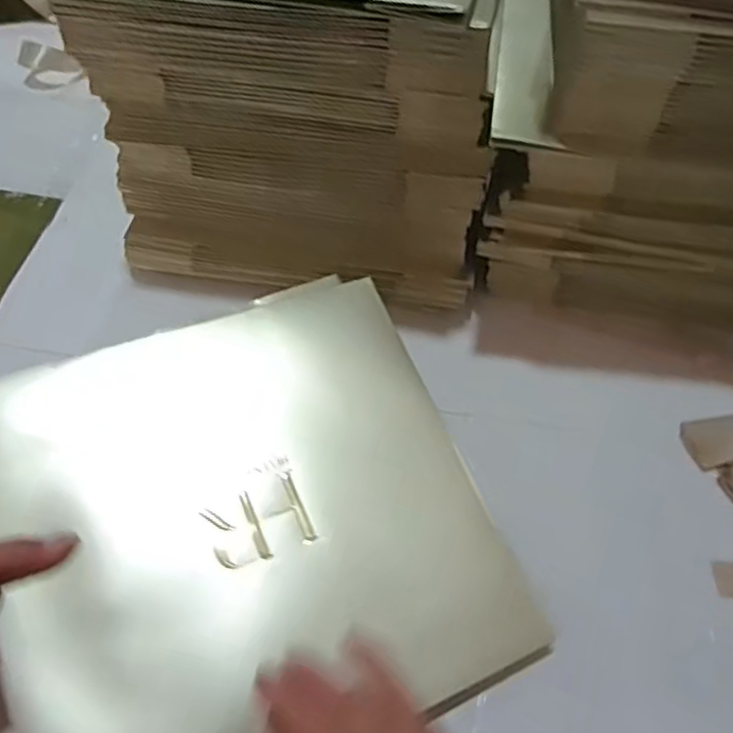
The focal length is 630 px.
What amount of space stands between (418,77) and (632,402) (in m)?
0.306

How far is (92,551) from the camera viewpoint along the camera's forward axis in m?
0.381

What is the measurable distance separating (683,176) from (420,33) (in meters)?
0.204

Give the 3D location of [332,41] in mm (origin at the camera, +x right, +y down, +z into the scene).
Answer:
(-23, -213, 417)

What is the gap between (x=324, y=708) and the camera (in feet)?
0.966

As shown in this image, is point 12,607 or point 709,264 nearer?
point 12,607

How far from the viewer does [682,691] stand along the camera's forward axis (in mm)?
401

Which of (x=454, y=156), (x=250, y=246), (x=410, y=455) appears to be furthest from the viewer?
(x=250, y=246)

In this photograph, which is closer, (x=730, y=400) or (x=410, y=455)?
(x=410, y=455)

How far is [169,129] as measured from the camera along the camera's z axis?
50.3cm

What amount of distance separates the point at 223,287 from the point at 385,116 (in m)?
0.206

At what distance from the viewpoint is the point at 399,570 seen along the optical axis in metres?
0.403

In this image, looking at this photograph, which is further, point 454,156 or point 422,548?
point 454,156

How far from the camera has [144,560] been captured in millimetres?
386

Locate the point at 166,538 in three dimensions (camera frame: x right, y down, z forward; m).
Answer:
(-0.127, 0.109, 0.395)

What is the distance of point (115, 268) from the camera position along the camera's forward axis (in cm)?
58.1

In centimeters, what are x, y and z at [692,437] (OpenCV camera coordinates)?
(25.3, 5.6, 49.8)

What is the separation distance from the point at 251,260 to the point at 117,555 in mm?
274

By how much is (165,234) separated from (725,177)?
43.4cm

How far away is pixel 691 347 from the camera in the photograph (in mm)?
553

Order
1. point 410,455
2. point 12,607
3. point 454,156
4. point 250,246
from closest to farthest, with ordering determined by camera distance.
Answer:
point 12,607 → point 410,455 → point 454,156 → point 250,246

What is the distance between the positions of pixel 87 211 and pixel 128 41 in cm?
22.8

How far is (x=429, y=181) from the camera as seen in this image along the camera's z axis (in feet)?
1.673
